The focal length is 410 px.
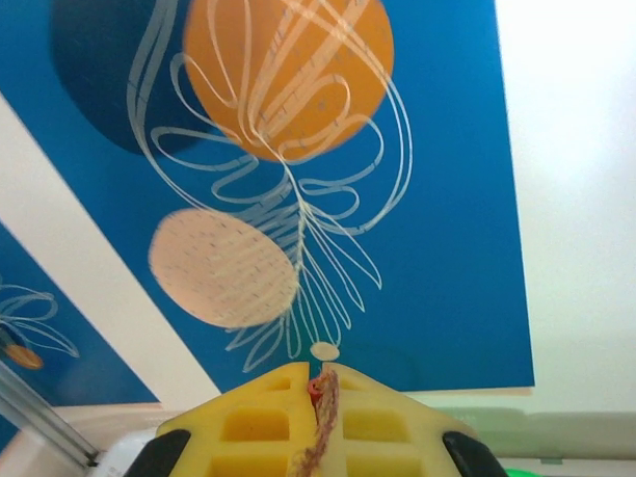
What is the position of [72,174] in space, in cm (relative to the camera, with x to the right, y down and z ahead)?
(-24.9, -6.5, 40.6)

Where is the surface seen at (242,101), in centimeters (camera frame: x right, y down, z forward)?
(-6.1, -11.2, 33.1)

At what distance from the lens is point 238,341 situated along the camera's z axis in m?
0.515

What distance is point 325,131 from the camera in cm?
33.3

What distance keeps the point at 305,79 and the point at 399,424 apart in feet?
0.944

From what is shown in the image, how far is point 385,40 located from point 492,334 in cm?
30.9

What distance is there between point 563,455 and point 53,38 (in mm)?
722

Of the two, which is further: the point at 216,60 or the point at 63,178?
the point at 63,178

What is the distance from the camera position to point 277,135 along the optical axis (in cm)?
34.3

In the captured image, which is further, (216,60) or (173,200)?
(173,200)

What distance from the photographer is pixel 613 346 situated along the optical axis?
0.408 meters

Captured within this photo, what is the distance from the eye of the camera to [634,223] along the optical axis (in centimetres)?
33.0

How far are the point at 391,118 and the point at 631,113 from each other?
0.164 meters

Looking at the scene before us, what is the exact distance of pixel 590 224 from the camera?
1.107 feet

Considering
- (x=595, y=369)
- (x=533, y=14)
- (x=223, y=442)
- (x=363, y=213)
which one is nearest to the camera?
(x=223, y=442)

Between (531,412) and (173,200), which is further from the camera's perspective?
(531,412)

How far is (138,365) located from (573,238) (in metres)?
0.570

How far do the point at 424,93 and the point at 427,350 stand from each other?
0.286 meters

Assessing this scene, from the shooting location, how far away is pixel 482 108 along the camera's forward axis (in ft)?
0.987

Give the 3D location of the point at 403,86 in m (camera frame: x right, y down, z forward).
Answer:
(0.063, -0.112, 0.302)

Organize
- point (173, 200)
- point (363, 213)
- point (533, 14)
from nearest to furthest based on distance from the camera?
point (533, 14)
point (363, 213)
point (173, 200)

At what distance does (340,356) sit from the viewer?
0.495 metres

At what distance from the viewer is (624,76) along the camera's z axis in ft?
0.894
